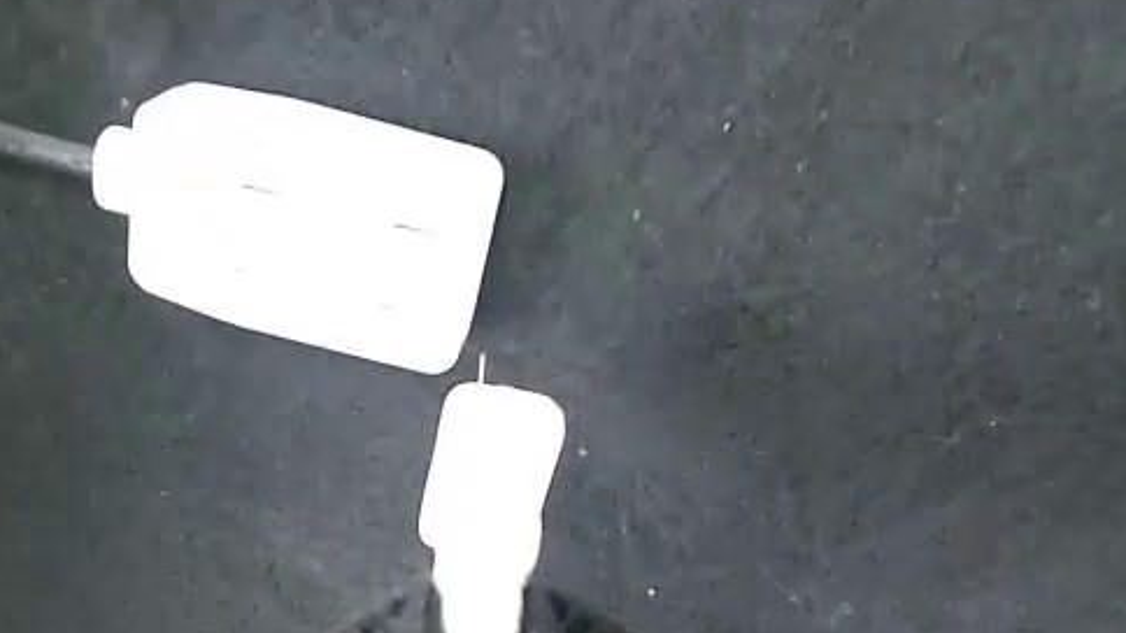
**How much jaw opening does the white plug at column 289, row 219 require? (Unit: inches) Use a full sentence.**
The span of the white plug at column 289, row 219 from edge to edge is 1.3 inches.

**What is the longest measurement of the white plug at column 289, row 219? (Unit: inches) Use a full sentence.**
The physical length of the white plug at column 289, row 219 comes to roughly 2.2 inches.

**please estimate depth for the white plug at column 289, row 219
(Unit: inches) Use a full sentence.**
In this image, the depth of the white plug at column 289, row 219 is roughly 5.7 inches.

